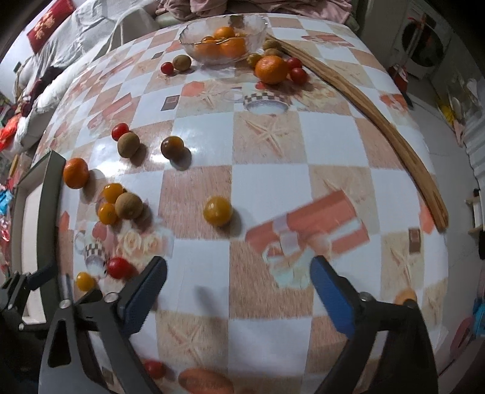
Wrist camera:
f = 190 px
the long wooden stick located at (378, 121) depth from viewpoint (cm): 14.5
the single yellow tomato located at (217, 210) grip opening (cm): 2.1
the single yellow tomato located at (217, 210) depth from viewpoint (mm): 132
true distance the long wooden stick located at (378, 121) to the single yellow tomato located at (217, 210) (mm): 196
